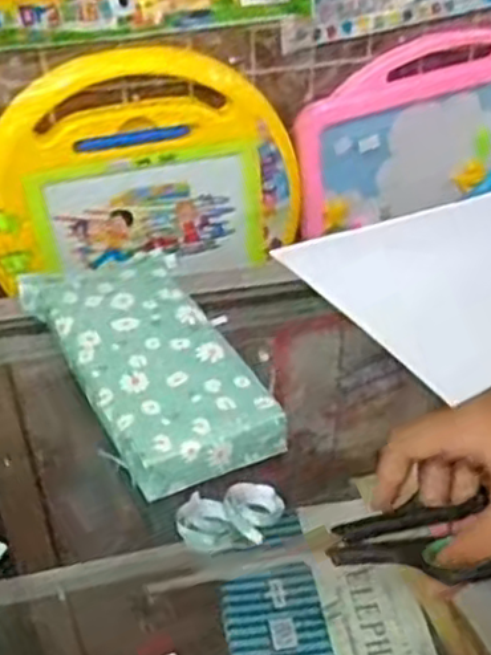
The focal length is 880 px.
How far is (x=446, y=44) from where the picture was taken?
2.810 ft

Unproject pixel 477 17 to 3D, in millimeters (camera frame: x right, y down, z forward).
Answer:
(216, -278, 854)

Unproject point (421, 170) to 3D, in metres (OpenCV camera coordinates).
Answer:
(0.179, -0.154, 0.914)

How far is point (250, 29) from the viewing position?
77.6 centimetres

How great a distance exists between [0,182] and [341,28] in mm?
318

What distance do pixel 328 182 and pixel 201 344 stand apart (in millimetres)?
412

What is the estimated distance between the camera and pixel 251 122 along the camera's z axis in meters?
0.799

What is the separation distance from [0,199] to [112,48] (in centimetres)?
15.3

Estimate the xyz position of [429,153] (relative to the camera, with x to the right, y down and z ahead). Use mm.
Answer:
(185, -169, 906)

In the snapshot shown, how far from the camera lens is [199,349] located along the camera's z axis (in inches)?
19.72

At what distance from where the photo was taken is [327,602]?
0.644m

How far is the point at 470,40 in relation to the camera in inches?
33.99

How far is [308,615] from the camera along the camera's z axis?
0.634 meters

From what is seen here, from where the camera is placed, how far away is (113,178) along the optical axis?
2.622ft

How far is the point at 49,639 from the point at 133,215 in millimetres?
403

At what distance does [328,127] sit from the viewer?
84.3 centimetres

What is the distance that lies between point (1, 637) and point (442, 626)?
43.1cm
